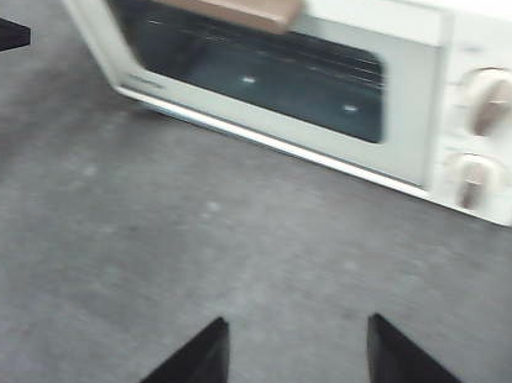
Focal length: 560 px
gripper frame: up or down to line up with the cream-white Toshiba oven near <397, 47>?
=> Up
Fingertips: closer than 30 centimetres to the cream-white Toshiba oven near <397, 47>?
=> Yes
